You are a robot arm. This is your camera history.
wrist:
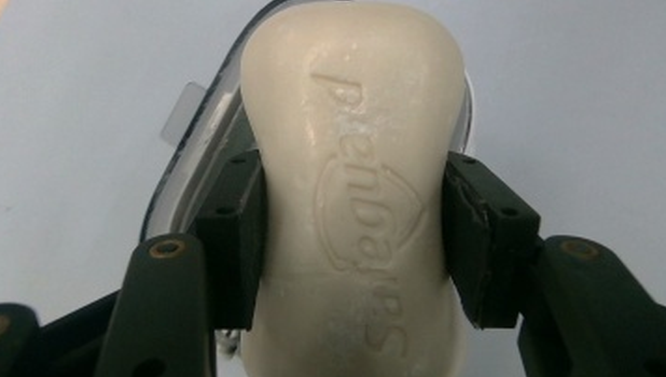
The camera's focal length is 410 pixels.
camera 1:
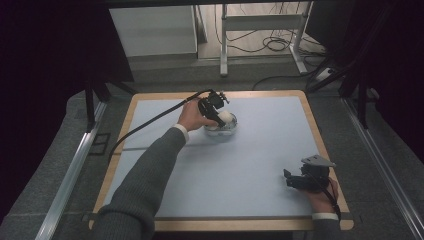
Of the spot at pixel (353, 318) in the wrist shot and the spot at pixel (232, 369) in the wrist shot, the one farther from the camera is the spot at pixel (232, 369) in the wrist shot.
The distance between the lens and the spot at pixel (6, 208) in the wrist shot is nineteen centimetres.
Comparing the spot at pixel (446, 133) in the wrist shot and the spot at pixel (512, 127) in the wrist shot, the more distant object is the spot at pixel (512, 127) in the wrist shot.
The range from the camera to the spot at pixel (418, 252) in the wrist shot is nine centimetres.
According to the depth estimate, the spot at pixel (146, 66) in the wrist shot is twenty centimetres from the camera.
